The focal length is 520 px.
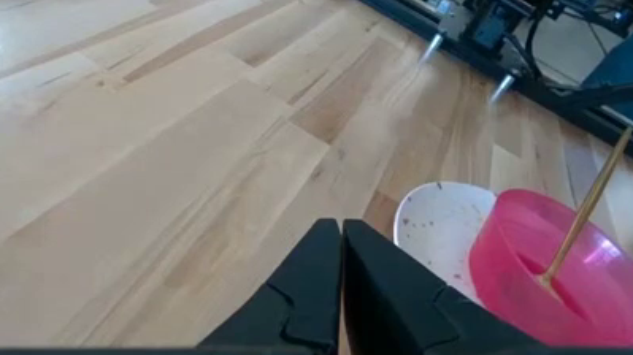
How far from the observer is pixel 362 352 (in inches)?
3.45

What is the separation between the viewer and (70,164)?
27.1cm

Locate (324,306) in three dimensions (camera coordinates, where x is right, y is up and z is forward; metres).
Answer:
(0.001, -0.017, 0.068)

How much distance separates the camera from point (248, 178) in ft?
1.071

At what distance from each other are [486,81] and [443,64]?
6.8cm

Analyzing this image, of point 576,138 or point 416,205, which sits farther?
point 576,138

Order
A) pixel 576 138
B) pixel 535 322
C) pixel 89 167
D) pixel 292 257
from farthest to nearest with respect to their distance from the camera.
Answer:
1. pixel 576 138
2. pixel 535 322
3. pixel 89 167
4. pixel 292 257

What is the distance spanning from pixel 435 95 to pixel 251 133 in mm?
281

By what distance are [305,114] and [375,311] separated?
0.345 meters

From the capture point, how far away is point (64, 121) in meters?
0.292

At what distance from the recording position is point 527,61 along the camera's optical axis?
2.309ft

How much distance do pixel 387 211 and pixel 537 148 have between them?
295 millimetres

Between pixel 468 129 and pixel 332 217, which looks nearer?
pixel 332 217

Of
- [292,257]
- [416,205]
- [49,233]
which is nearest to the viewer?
[292,257]

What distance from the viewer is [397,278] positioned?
0.078 meters

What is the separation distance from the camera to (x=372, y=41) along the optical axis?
616mm

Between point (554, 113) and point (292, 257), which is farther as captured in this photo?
point (554, 113)

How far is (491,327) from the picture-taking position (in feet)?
0.211

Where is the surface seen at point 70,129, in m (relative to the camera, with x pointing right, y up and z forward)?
(-0.142, 0.028, 0.290)

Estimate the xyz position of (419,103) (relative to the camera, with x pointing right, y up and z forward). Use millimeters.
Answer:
(106, 77, 534)

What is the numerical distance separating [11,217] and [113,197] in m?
0.049

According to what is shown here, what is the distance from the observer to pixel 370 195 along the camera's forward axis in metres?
0.372

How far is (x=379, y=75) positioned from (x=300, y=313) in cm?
50.2
